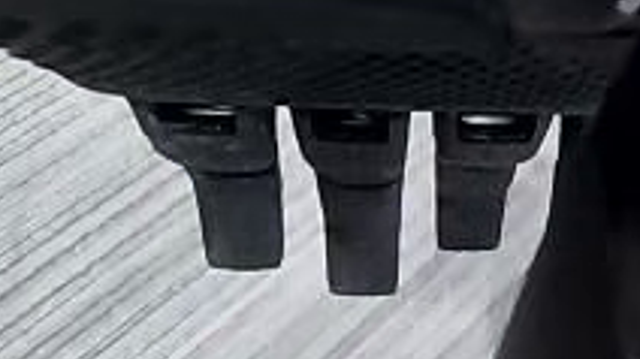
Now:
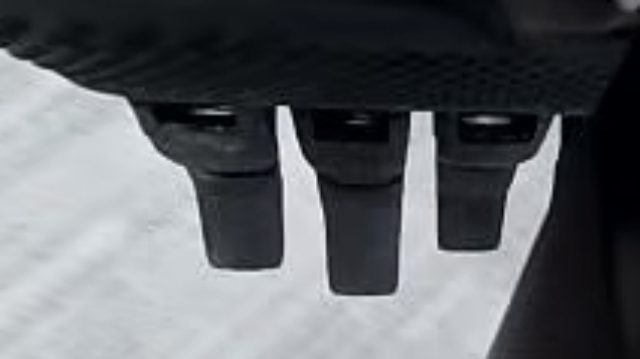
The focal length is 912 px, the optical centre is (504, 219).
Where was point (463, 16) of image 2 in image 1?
on the gripper
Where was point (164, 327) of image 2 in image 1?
[50, 127]
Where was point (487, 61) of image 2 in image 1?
on the gripper
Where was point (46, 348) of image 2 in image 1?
out of view
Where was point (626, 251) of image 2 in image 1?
on the gripper
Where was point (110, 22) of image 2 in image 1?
on the gripper
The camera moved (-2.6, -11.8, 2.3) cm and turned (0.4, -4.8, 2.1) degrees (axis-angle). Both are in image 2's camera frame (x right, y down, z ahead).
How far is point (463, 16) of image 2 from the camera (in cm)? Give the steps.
Same point in image 1: it moves with the camera, so can't triangulate
Depth: about 7.1 cm
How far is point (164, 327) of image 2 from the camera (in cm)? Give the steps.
Same point in image 1: (50, 127)
Lens distortion: small
Corrected for the turn = (50, 127) rotated by (-0.4, 4.8, -2.1) degrees = (139, 151)
Parallax in y = 151 - 327 = -176 px
Pixels from centre = 151 - 219 = -68 px
Depth = (focal length * move down - pixels from centre * move ahead) / parallax = (912 * (-11.8) - (-68) * 2.3) / (-176) = (-10761.6 - (-156.4)) / (-176) = -10605.2 / (-176) = 60.3 cm
